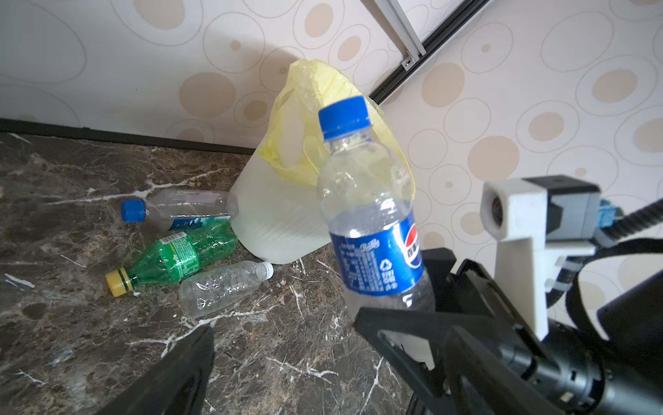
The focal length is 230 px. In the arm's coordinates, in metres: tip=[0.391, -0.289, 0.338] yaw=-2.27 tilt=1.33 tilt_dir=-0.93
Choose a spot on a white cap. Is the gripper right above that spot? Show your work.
White cap: at (269, 270)
Where the gripper would land: (132, 414)
Gap right in the image ≈ 0.118 m
Gap up in the image ≈ 0.201 m
Image right, in the arm's axes = (cos(yaw), sin(yaw)) = (cos(-2.27), sin(-2.27)) = (-0.644, -0.765)
Image up, in the arm's axes = (-sin(yaw), cos(yaw)) = (0.765, -0.644)
Move = gap right · image right + gap up · image up = 0.118 · (-0.644, -0.765) + 0.201 · (0.765, -0.644) = (0.078, -0.220) m
Goal = tip + move = (0.391, -0.289) + (0.078, -0.220) = (0.469, -0.509) m
Distance to move = √(0.078² + (-0.220)²) = 0.233 m
Lined up (within 0.02 m)? 0.233 ≥ 0.02, so no
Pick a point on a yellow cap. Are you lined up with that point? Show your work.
Yellow cap: at (119, 282)
Where the gripper would land: (132, 414)
Gap right in the image ≈ -0.077 m
Gap up in the image ≈ 0.110 m
Image right, in the arm's axes = (cos(yaw), sin(yaw)) = (cos(-2.27), sin(-2.27)) = (-0.644, -0.765)
Image up, in the arm's axes = (-sin(yaw), cos(yaw)) = (0.765, -0.644)
Move = gap right · image right + gap up · image up = -0.077 · (-0.644, -0.765) + 0.110 · (0.765, -0.644) = (0.134, -0.012) m
Goal = tip + move = (0.391, -0.289) + (0.134, -0.012) = (0.525, -0.301) m
Distance to move = √(0.134² + (-0.012)²) = 0.135 m
Lined up (within 0.02 m)? 0.135 ≥ 0.02, so no
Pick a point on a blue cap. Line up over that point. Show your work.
Blue cap: at (133, 210)
Where the gripper would land: (132, 414)
Gap right in the image ≈ -0.107 m
Gap up in the image ≈ 0.196 m
Image right, in the arm's axes = (cos(yaw), sin(yaw)) = (cos(-2.27), sin(-2.27)) = (-0.644, -0.765)
Image up, in the arm's axes = (-sin(yaw), cos(yaw)) = (0.765, -0.644)
Move = gap right · image right + gap up · image up = -0.107 · (-0.644, -0.765) + 0.196 · (0.765, -0.644) = (0.219, -0.044) m
Goal = tip + move = (0.391, -0.289) + (0.219, -0.044) = (0.610, -0.333) m
Distance to move = √(0.219² + (-0.044)²) = 0.223 m
Already lined up (within 0.02 m)? 0.223 ≥ 0.02, so no
